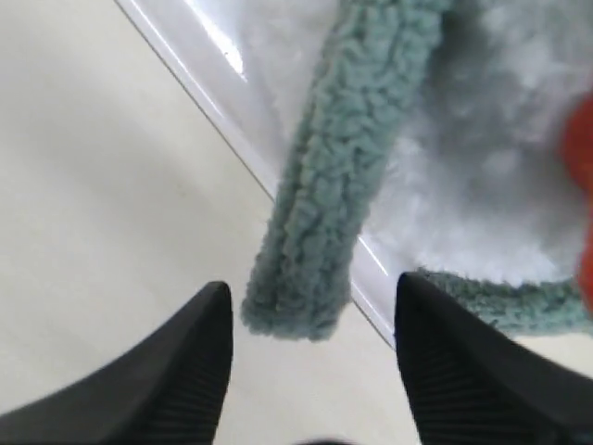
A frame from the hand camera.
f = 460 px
**Question:** Between the spot at pixel (445, 313) and the spot at pixel (19, 157), which is at greater depth? Use a full sentence.
**Answer:** Between the spot at pixel (445, 313) and the spot at pixel (19, 157), the one lying at greater depth is the spot at pixel (19, 157).

**Question:** How far does the spot at pixel (223, 122) sit from the spot at pixel (223, 202) in mm? Use a full sentence.
**Answer:** A straight line from the spot at pixel (223, 202) to the spot at pixel (223, 122) would be 35mm long.

**Question:** I'd like the distance from the camera to the spot at pixel (140, 179). In mm, please. Use a full sentence.
**Answer:** From the look of it, the spot at pixel (140, 179) is 197mm from the camera.

**Question:** Could you estimate how far the spot at pixel (249, 79) is from the camera in mm? Use a full sentence.
**Answer:** The spot at pixel (249, 79) lies at roughly 197mm from the camera.

